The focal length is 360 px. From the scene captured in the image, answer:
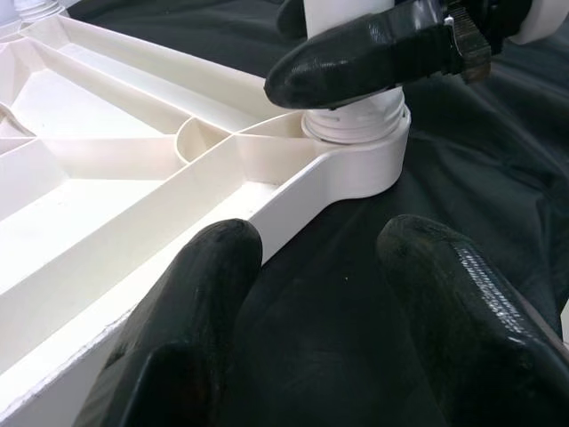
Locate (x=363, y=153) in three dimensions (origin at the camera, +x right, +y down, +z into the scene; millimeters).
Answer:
(32, -25, 156)

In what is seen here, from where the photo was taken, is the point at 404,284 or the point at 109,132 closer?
the point at 404,284

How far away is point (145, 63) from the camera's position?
0.941 feet

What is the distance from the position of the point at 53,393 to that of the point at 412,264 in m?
0.094

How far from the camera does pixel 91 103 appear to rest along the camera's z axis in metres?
0.273

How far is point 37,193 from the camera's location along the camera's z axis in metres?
0.196

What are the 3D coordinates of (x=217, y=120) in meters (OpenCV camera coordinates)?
(-0.045, -0.058, 0.232)

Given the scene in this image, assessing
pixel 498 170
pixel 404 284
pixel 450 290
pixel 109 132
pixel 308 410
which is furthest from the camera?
pixel 109 132

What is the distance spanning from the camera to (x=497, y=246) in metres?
0.159

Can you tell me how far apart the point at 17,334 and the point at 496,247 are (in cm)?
19.0

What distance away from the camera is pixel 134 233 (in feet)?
0.470

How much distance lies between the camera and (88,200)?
0.191m

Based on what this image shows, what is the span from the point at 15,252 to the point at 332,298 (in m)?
0.153

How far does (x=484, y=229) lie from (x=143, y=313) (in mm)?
155

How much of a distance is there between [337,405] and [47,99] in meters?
0.318

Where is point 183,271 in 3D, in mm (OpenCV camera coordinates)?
(-20, 11, 69)

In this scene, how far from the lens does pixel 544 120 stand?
0.659 ft

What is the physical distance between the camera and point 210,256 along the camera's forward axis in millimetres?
74

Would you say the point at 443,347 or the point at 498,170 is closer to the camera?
the point at 443,347

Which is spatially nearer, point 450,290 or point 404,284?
point 450,290

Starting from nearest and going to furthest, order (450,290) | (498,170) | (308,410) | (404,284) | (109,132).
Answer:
(450,290) → (404,284) → (308,410) → (498,170) → (109,132)

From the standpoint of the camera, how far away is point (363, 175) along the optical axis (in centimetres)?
16.5

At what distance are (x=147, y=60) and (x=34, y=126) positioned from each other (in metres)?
0.096
